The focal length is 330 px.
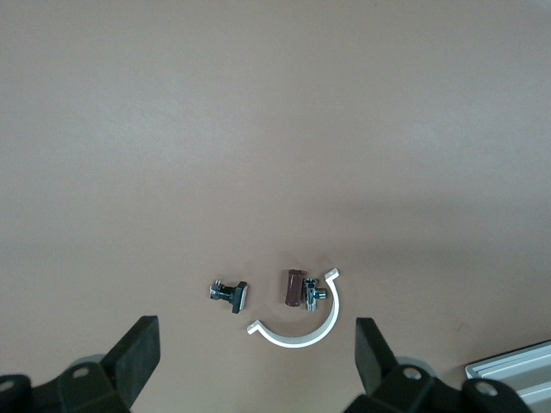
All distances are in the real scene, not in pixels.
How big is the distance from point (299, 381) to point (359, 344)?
1.879 ft

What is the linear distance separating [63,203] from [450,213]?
2.286 feet

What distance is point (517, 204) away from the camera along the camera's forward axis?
603mm

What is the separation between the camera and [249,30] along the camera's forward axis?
0.55 m

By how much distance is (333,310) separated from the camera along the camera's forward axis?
0.61m

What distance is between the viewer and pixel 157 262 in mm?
609

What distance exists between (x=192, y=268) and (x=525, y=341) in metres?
0.66

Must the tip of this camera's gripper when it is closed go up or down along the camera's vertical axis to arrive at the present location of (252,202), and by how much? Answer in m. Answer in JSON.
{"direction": "up", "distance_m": 0.076}

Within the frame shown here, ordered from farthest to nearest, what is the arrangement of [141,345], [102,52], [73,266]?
1. [73,266]
2. [102,52]
3. [141,345]

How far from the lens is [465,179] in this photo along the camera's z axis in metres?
0.59

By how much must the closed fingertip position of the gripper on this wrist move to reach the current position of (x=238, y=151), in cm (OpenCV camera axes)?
(-6.0, -16.5, 41.7)

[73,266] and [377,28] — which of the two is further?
[73,266]

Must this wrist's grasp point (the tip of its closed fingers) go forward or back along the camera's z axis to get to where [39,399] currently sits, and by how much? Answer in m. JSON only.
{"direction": "back", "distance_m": 0.064}

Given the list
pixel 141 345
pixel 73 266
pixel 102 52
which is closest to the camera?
pixel 141 345

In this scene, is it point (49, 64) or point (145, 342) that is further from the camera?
point (49, 64)

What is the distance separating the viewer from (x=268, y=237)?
0.60 meters

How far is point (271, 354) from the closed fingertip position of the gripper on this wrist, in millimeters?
519

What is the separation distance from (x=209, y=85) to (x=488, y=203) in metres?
0.54

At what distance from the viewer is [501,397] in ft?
0.30

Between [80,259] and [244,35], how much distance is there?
1.614 feet

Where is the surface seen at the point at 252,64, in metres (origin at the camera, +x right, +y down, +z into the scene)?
(-0.043, -0.247, 0.561)

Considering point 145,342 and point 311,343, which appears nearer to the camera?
point 145,342

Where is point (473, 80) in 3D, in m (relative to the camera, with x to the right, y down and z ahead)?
(0.336, -0.224, 0.570)

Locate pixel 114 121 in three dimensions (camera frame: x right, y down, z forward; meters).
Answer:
(-0.283, -0.152, 0.571)

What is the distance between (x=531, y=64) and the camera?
1.865 ft

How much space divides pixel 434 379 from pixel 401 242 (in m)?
0.54

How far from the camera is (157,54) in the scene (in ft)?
1.82
